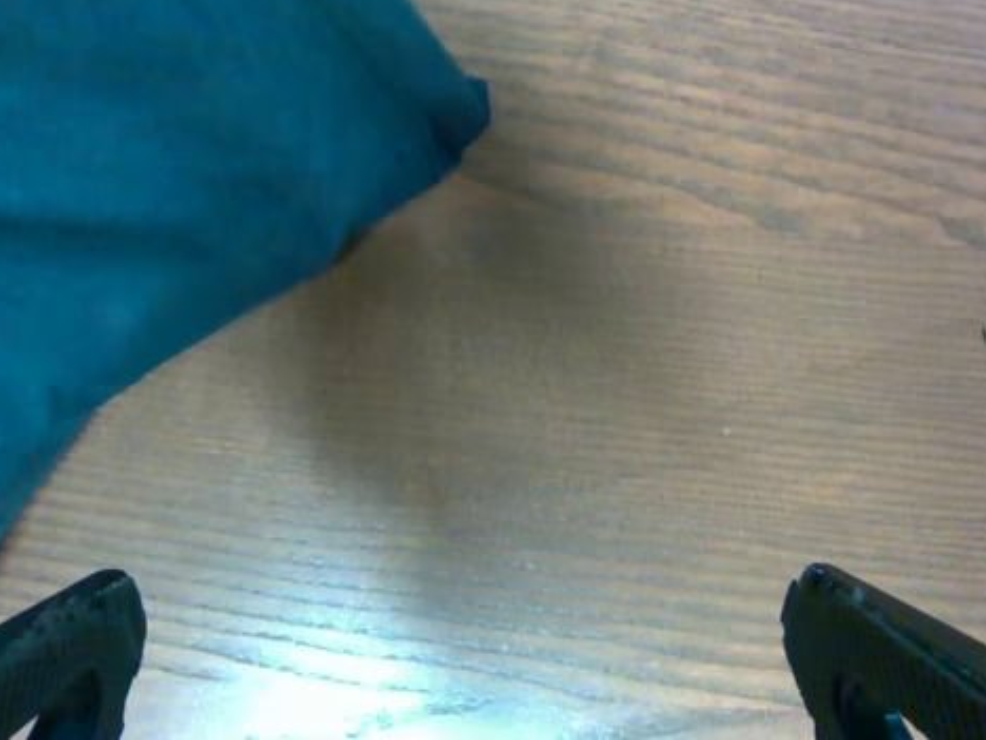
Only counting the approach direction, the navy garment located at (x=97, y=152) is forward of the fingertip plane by 5.3 inches.
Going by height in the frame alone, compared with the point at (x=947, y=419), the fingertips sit lower.
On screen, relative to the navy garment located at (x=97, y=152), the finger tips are lower.
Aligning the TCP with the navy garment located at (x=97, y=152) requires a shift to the left.
